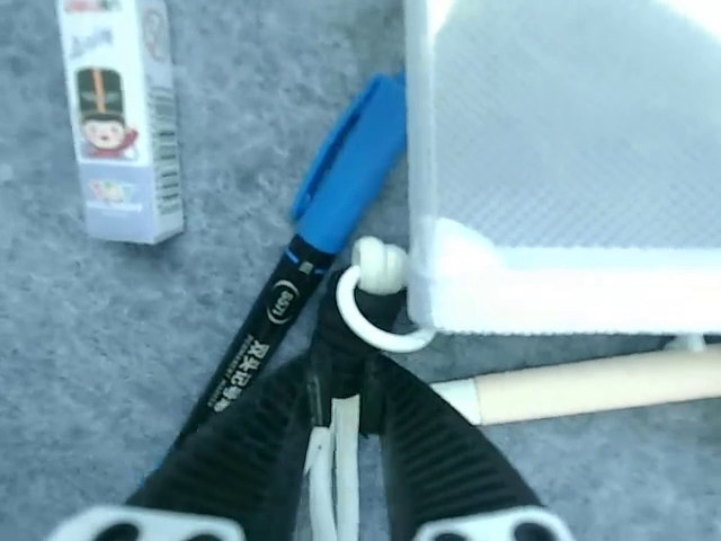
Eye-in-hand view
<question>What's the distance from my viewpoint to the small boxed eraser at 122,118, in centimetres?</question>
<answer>10.2 cm</answer>
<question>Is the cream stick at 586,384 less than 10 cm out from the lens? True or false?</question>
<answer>false</answer>
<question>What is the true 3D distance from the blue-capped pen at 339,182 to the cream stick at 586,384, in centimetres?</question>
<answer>7.6 cm</answer>
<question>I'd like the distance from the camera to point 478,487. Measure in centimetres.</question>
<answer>8.4 cm</answer>
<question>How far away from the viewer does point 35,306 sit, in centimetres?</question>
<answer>13.3 cm</answer>
